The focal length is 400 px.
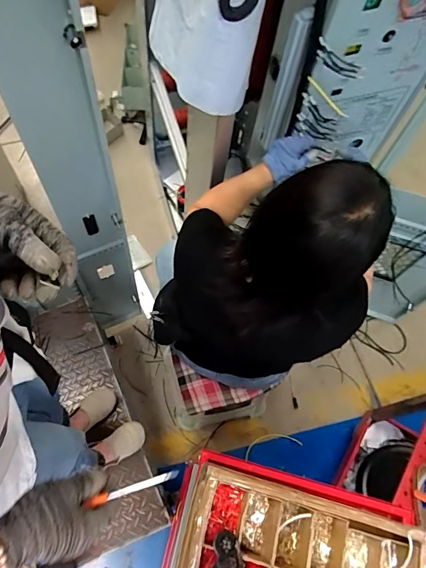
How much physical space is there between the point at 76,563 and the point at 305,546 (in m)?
0.685

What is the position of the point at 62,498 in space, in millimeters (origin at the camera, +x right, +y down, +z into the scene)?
(-139, 198, 336)

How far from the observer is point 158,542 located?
1376mm

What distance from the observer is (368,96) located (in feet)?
3.135

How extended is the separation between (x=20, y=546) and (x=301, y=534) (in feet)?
1.886

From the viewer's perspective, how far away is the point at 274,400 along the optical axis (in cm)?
173.0

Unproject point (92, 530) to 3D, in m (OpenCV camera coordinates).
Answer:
(-0.115, 0.234, 0.347)

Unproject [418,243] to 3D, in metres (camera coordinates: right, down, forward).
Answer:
(0.662, -0.122, 1.425)

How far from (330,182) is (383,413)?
1.185m

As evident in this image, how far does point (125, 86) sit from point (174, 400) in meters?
1.541

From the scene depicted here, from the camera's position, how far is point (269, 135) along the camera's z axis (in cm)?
108.6

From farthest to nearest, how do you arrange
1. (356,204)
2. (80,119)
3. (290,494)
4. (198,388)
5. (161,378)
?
(161,378)
(198,388)
(80,119)
(290,494)
(356,204)

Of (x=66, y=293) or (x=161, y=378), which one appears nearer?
(x=66, y=293)

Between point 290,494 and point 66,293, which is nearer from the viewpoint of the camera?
point 290,494

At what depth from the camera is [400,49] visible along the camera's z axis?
86.8 centimetres

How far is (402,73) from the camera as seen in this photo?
0.942m

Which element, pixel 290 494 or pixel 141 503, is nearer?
pixel 290 494

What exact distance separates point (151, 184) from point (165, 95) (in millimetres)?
627

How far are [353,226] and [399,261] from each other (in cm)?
101.6

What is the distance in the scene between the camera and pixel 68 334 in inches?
50.17

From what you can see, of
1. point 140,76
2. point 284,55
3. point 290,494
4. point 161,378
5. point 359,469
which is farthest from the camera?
point 140,76

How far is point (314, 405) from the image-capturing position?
1747mm

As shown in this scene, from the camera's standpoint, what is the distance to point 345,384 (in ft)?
5.942
